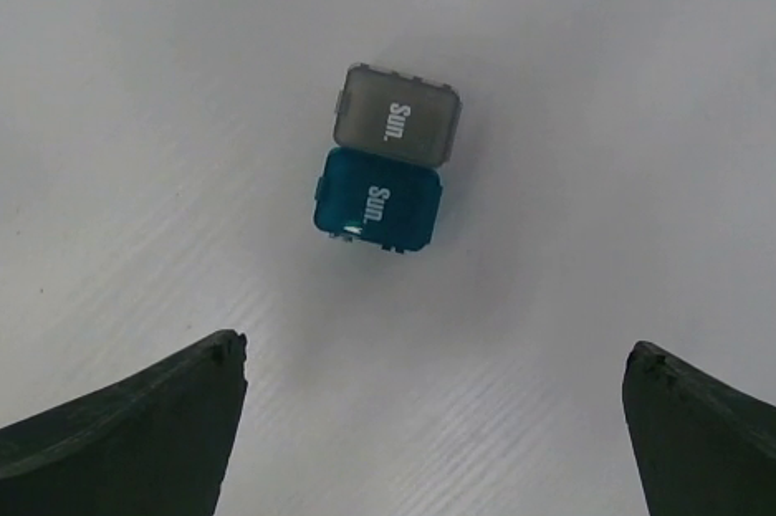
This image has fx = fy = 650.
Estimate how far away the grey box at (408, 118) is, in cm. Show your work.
True span ≈ 3.9 cm
Edge pixels: (338, 101), (455, 130)
Span in pixels = √((455 - 338)² + (130 - 101)²) = 121 px
Distance from the camera = focal length × true span / span in pixels = 650 × 3.9 / 121 = 21.0 cm
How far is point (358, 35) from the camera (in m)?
0.23
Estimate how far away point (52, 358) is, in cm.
23.0
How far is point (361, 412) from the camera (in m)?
0.24
